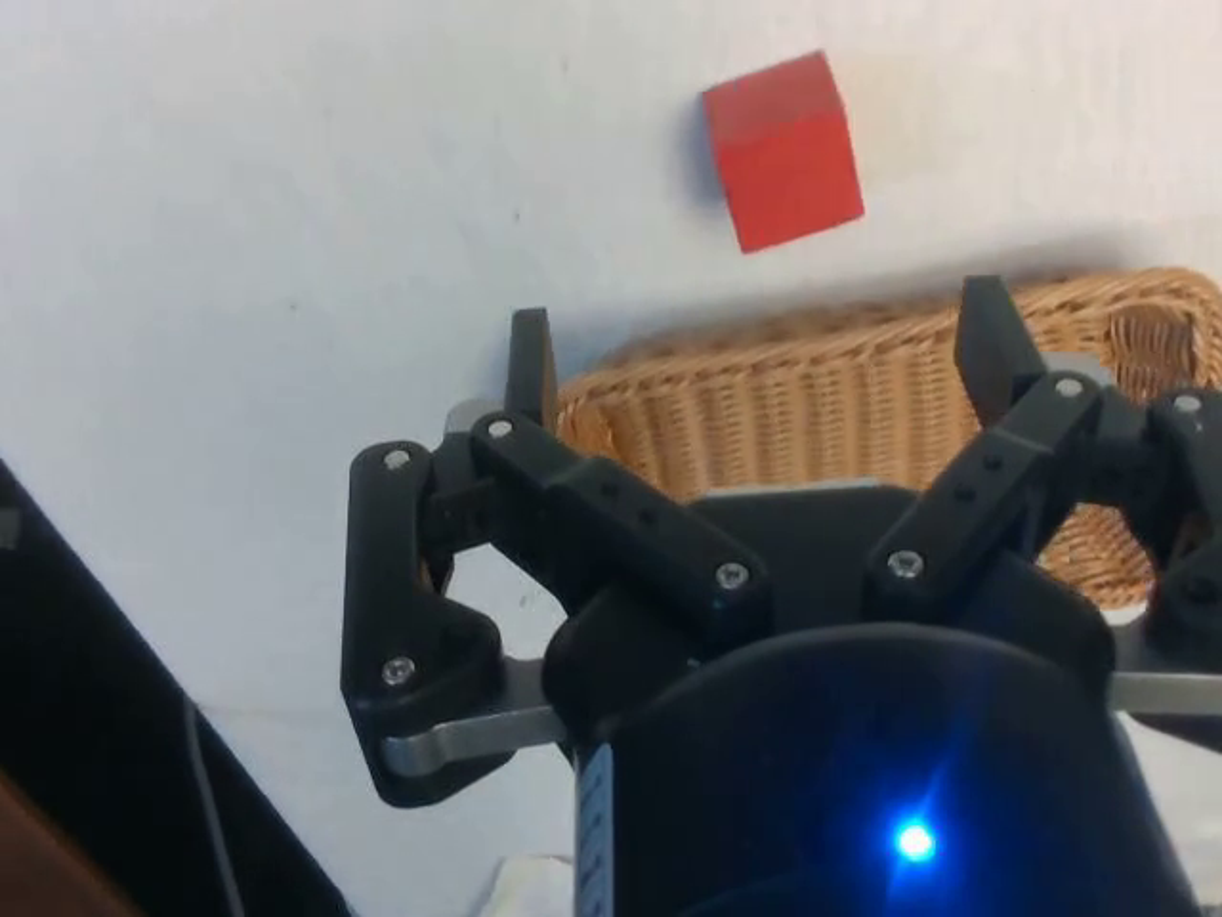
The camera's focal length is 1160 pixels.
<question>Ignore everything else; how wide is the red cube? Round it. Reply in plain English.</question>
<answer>Somewhere near 5 centimetres.</answer>
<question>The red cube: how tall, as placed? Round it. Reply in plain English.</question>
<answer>It stands 5 centimetres high.</answer>
